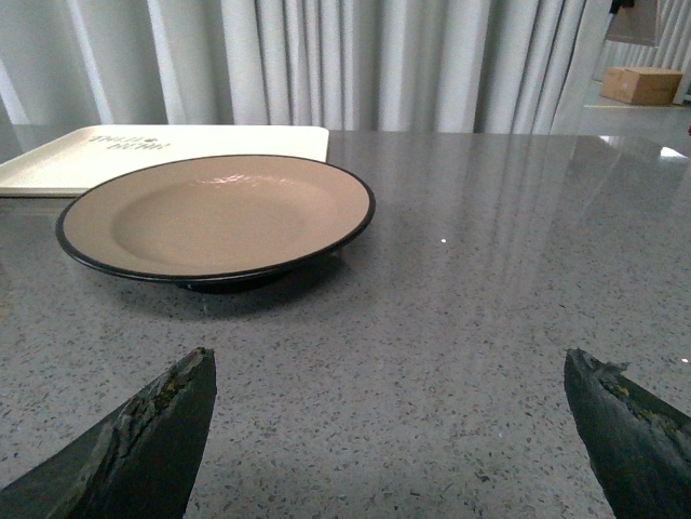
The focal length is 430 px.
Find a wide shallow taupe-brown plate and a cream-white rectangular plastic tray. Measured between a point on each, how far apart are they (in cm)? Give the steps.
Wide shallow taupe-brown plate: at (227, 218), depth ≈ 36.2 cm
Cream-white rectangular plastic tray: at (92, 156), depth ≈ 56.4 cm
Offset across the image ≈ 25.8 cm
Depth offset = 56.4 - 36.2 = 20.2 cm
Straight-line distance = √(offset across the image² + depth offset²) = √(25.8² + 20.2²) = 32.8 cm
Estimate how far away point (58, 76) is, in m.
0.716
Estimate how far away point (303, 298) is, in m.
0.297
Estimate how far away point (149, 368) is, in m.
0.238
